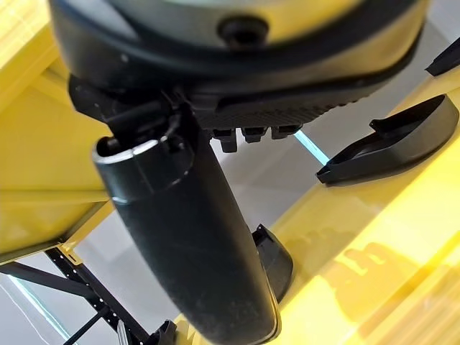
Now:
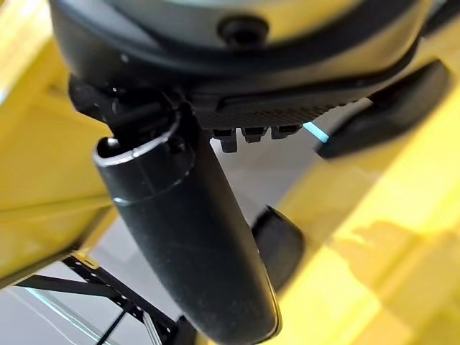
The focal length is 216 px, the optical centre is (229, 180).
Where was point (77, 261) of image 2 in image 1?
[60, 255]
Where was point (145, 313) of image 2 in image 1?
[120, 320]
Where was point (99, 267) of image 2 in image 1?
[81, 264]
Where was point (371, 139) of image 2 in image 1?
[375, 170]
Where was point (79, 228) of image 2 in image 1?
[67, 220]
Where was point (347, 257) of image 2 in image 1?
[334, 292]
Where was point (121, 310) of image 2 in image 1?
[96, 313]
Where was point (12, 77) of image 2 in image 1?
[11, 55]
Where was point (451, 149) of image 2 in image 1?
[456, 189]
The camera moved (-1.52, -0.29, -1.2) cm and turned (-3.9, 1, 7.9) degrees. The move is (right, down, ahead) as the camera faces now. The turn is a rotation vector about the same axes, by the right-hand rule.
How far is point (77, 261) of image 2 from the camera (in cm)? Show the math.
In image 1: (60, 255)
Lens distortion: small
Without the rotation = (60, 255) rotated by (3.9, -1, -7.9) degrees = (69, 262)
Disparity in x = 69 - 77 = -8 px, too small to triangulate
Depth by eye ≈ 59.6 cm
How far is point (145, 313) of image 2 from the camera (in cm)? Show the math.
In image 1: (120, 320)
Lens distortion: small
Without the rotation = (120, 320) rotated by (3.9, -1, -7.9) degrees = (139, 314)
Disparity in x = 139 - 145 = -6 px, too small to triangulate
Depth by eye ≈ 63.1 cm
